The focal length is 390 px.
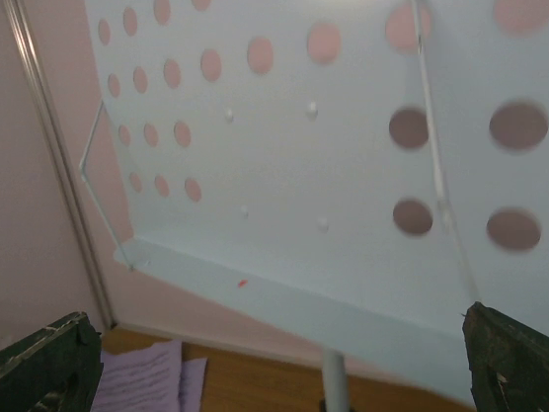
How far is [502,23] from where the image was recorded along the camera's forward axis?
0.135 meters

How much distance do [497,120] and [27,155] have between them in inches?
38.39

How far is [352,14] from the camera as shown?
0.170 m

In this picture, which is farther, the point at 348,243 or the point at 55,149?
the point at 55,149

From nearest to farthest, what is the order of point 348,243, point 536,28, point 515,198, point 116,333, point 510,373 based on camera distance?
point 510,373
point 536,28
point 515,198
point 348,243
point 116,333

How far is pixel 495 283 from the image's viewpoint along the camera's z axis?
0.165 metres

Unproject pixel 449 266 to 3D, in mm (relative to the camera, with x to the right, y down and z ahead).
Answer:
(81, 28, 177)

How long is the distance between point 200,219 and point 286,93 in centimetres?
13.1

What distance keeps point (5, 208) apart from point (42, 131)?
0.195 meters

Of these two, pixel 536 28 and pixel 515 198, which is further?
pixel 515 198

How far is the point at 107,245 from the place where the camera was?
981 mm

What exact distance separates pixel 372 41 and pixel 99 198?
0.895 metres

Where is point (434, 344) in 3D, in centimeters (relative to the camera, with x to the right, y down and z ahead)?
(7.8, 6.7, 18.6)

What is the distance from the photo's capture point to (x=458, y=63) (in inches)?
5.84

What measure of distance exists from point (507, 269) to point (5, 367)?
0.171m

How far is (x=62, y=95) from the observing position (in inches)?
33.57

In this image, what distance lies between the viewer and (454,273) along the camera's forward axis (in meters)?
0.176

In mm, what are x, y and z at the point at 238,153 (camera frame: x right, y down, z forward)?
(-23, -34, 248)

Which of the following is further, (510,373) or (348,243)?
(348,243)

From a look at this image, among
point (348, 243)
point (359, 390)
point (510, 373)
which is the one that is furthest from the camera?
point (359, 390)

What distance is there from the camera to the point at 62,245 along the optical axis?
95.4 centimetres

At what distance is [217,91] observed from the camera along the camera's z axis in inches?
9.57

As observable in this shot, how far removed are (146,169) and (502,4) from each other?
0.275m
